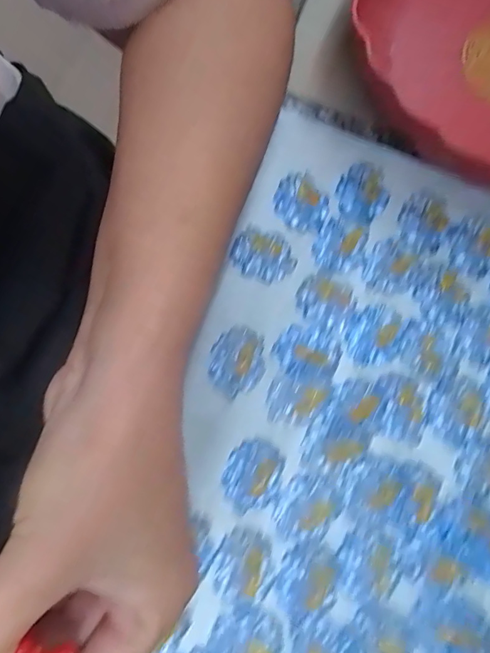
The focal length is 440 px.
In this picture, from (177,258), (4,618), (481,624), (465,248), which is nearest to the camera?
(4,618)

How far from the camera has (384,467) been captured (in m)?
0.245

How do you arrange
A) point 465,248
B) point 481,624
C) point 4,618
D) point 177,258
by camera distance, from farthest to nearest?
point 465,248 → point 481,624 → point 177,258 → point 4,618

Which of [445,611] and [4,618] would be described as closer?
[4,618]

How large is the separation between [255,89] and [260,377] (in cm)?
14.7

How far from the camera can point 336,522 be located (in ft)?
0.783

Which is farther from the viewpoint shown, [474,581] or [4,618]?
[474,581]

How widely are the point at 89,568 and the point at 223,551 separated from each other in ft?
0.423

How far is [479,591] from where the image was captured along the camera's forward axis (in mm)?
232

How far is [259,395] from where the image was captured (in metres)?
0.254

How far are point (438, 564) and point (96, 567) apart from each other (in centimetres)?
19.1

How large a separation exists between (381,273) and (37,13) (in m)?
0.396

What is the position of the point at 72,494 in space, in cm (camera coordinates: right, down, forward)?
(-4.8, 4.6, 11.7)

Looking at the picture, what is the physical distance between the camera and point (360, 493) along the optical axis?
0.243 meters

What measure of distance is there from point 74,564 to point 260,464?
0.135 metres

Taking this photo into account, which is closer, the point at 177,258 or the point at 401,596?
the point at 177,258

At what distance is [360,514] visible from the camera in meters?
0.240

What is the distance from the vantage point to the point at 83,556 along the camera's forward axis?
0.119m

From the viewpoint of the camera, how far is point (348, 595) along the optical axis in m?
0.232

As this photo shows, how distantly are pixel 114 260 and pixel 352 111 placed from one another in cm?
21.2

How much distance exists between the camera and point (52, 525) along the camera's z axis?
11.6cm

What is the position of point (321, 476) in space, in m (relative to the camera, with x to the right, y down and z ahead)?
(0.040, 0.082, 0.244)

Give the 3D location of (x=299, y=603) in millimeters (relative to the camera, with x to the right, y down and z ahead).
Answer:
(26, 142, 228)
